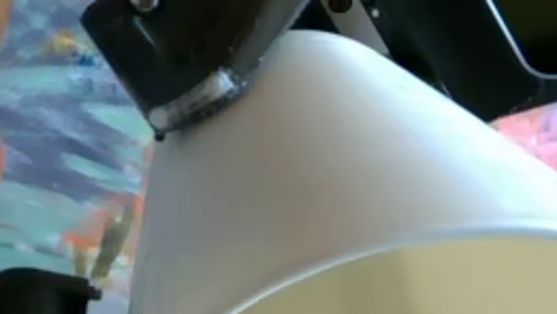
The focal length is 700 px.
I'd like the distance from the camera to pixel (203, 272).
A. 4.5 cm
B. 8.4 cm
B. 8.4 cm
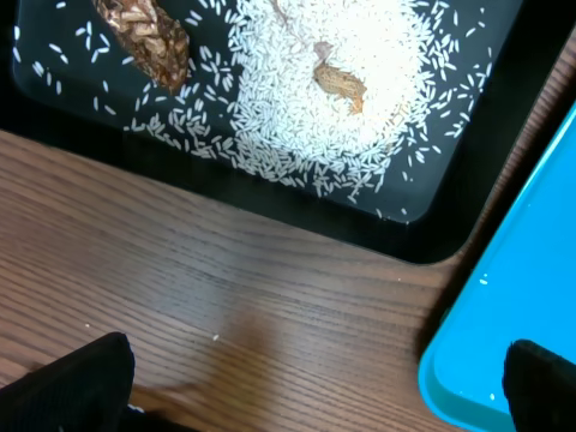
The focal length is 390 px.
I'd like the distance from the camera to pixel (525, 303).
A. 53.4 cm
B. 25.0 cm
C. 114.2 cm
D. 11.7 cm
B. 25.0 cm
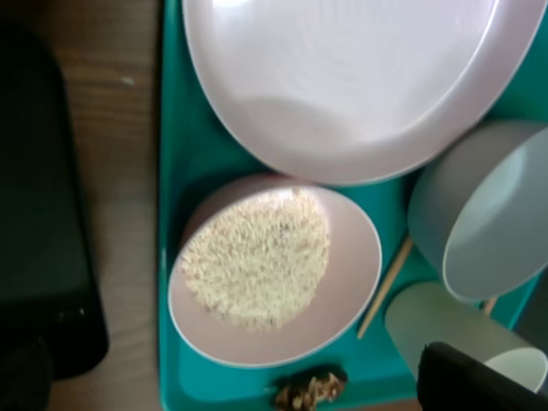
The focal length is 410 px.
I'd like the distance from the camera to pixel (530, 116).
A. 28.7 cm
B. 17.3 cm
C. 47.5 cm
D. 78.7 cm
A. 28.7 cm
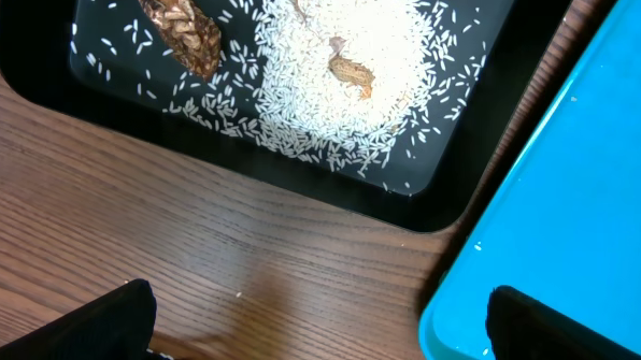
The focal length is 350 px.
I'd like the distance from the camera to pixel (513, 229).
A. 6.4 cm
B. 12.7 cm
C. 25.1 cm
C. 25.1 cm
